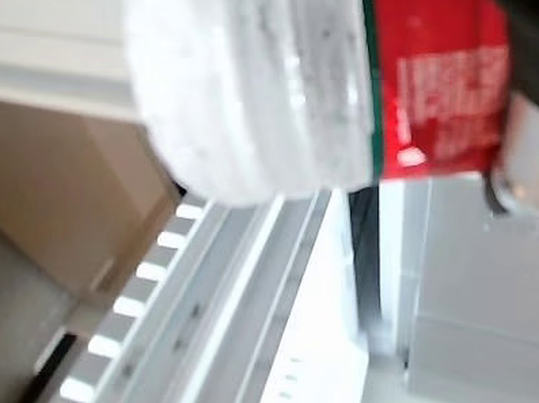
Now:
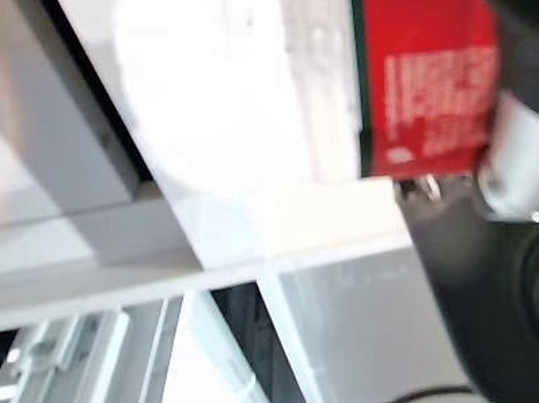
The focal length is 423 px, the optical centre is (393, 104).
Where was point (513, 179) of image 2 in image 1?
on the gripper
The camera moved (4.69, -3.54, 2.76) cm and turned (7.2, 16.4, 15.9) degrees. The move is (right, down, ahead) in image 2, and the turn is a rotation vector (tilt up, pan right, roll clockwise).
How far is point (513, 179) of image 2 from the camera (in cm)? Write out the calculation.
Match in image 1: it moves with the camera, so can't triangulate
Depth by eye ≈ 8.7 cm
